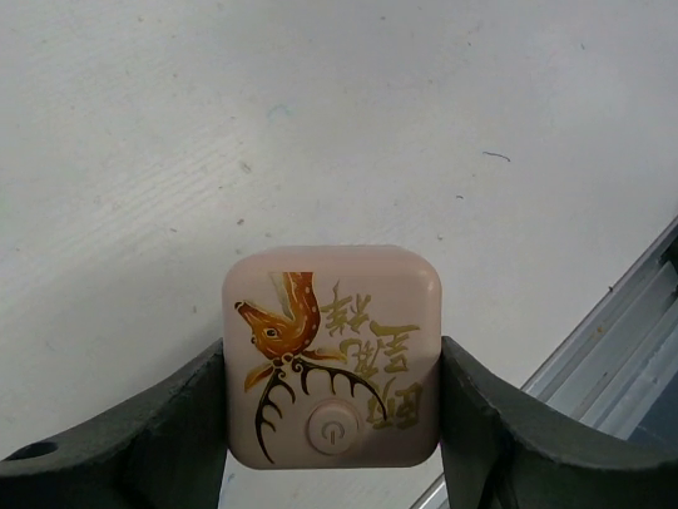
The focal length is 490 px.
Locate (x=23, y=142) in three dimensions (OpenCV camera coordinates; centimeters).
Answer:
(-14.0, -5.0, 22.4)

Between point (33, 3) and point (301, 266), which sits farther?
point (33, 3)

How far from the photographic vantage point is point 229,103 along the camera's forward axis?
0.858 feet

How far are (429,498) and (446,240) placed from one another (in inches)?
6.05

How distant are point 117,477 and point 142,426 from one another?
0.037ft

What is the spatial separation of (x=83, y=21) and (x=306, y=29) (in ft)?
0.373

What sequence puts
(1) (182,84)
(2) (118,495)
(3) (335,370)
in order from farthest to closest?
(1) (182,84) → (3) (335,370) → (2) (118,495)

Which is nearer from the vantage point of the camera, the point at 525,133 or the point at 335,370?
the point at 335,370

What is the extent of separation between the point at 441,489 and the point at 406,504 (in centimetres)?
2.3

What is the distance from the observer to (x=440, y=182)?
30.7cm

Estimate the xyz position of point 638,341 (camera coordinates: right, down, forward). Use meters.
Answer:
(0.229, 0.067, 0.359)

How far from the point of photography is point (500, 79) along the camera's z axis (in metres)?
0.337

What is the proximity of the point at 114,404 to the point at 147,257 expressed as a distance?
0.069m

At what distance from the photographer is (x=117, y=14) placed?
0.803 ft

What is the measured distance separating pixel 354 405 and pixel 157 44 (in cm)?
21.5

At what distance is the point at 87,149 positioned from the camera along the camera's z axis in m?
0.233

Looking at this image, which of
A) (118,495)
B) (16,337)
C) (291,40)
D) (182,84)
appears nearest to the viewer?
(118,495)

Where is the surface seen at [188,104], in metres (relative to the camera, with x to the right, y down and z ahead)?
(-0.076, -0.076, 0.253)

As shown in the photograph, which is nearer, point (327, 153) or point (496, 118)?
point (327, 153)

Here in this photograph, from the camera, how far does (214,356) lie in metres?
0.125

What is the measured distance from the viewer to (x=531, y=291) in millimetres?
327

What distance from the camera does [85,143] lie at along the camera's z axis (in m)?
0.233

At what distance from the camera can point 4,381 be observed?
0.211m
